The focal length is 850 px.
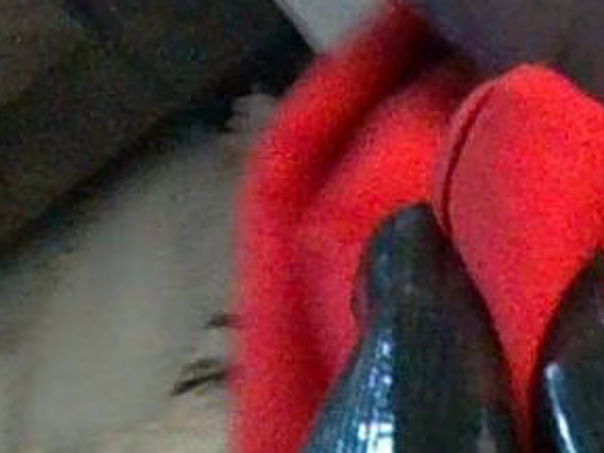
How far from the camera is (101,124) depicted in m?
0.995

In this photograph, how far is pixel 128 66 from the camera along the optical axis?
958 millimetres

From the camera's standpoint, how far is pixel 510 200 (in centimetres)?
7.2

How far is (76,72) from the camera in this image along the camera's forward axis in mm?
951

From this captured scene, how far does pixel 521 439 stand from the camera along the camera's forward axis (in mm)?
62

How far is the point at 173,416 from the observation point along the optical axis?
34.80 inches

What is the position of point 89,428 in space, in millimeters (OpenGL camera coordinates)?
(-224, -217, -942)

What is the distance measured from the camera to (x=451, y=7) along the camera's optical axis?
0.172 meters

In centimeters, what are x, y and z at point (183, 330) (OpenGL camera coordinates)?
(-12.4, -11.2, -93.6)

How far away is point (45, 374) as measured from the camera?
3.374 feet

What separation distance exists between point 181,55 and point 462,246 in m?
0.920

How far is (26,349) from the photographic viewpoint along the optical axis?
1.073 m

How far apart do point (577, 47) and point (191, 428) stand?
0.765 meters

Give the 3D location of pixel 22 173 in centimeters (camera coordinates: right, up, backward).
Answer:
(-31.1, 6.0, -101.2)

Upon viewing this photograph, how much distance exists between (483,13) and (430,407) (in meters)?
0.123
